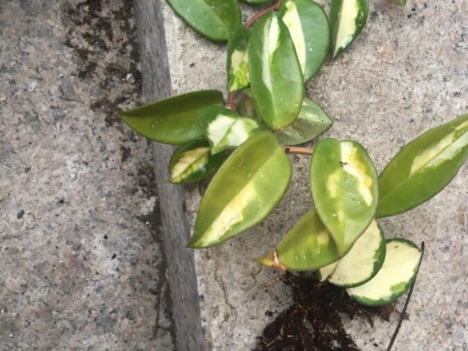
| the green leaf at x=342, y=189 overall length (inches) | 2.7 |
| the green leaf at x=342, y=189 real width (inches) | 1.6 |
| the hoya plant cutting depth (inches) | 25.7 |
